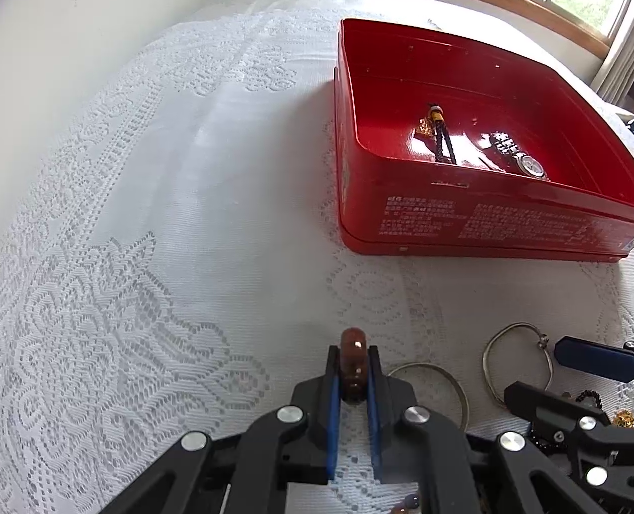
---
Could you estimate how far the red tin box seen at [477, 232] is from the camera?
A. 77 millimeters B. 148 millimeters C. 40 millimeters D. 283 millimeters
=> B
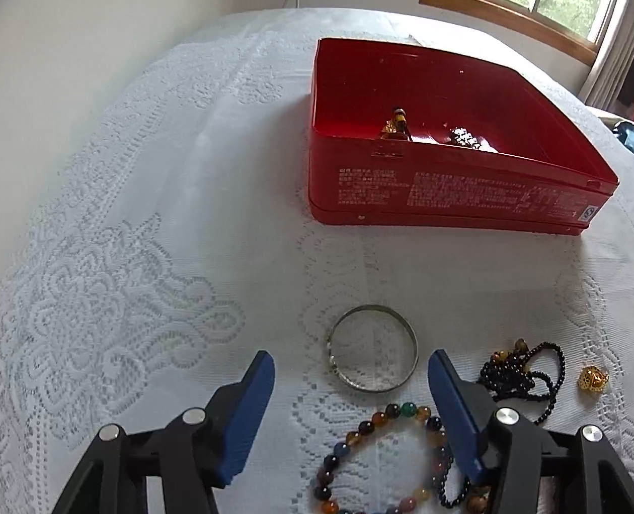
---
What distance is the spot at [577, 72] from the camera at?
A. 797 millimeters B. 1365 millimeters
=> B
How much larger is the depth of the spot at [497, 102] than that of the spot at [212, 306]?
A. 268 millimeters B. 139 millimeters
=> B
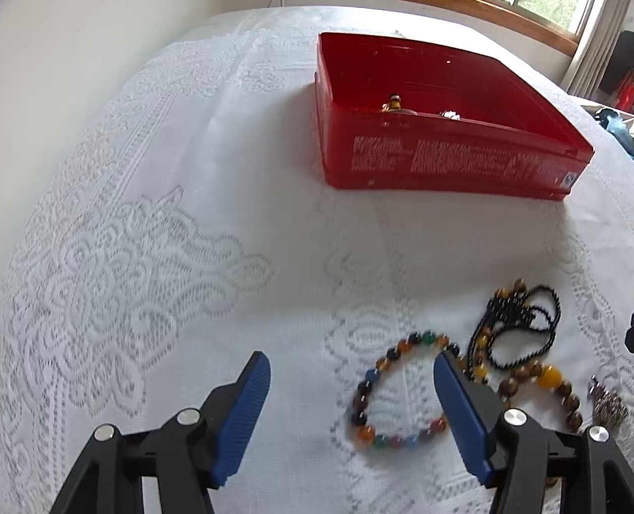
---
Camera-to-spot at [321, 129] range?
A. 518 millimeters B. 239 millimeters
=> B
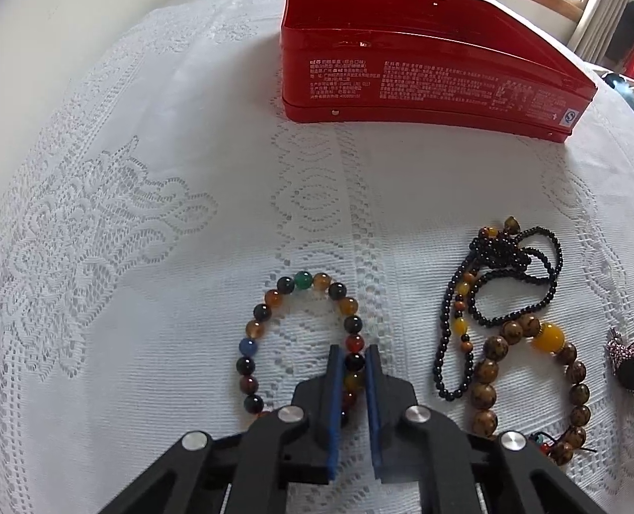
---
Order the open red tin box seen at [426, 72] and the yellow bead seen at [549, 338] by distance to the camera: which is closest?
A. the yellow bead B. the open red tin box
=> A
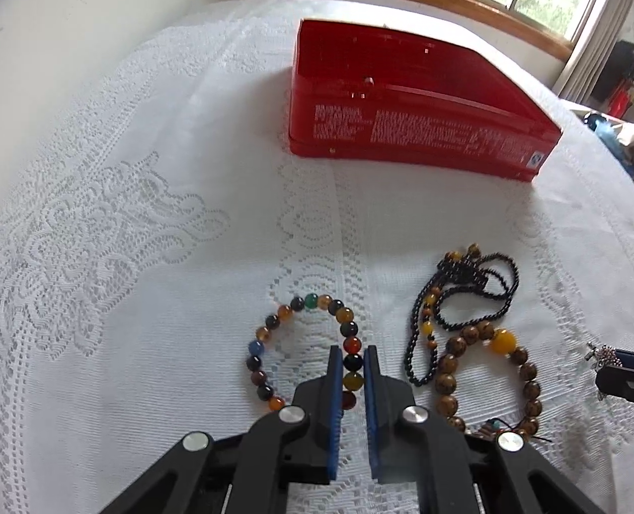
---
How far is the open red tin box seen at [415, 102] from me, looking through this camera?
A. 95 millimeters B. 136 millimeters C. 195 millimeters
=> C
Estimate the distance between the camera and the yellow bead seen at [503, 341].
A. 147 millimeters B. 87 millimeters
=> A
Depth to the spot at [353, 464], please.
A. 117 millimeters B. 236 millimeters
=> A
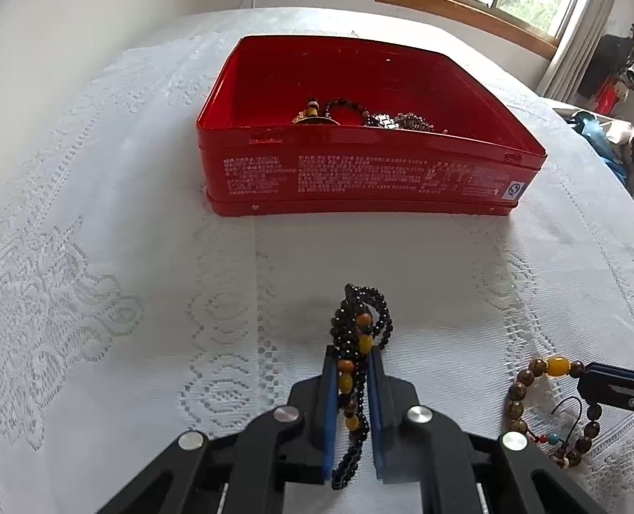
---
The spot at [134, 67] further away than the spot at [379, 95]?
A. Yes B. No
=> A
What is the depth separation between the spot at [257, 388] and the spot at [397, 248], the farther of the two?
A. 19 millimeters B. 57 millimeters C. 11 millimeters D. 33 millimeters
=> B
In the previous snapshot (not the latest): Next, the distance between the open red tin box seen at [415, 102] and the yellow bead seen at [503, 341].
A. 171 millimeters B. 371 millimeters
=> A
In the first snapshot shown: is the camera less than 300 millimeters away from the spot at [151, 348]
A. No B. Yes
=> B
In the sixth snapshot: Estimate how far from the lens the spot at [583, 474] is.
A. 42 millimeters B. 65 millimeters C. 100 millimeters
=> C
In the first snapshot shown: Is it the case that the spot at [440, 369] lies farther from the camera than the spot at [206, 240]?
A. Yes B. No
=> B
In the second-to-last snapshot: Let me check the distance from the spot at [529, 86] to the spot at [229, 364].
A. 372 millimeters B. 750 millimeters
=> B
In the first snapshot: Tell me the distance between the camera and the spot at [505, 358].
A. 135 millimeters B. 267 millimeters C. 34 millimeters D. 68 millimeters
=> A
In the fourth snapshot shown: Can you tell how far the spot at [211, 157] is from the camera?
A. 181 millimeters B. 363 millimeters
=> A
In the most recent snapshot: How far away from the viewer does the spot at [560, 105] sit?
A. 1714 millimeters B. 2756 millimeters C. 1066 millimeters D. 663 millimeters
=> C
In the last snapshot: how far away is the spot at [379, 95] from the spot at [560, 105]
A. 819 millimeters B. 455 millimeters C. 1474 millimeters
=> C
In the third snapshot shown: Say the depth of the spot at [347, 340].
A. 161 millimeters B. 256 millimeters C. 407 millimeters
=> A
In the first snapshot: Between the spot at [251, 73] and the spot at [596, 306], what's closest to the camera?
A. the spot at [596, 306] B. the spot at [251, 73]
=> A
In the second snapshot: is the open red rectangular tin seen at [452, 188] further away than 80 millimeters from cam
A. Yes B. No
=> A
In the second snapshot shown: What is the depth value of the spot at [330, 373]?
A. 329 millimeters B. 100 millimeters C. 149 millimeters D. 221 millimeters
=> C
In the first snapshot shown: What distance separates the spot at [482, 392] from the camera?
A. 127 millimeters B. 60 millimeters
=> A
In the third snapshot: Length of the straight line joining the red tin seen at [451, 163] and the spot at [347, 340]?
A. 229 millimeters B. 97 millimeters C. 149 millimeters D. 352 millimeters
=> C
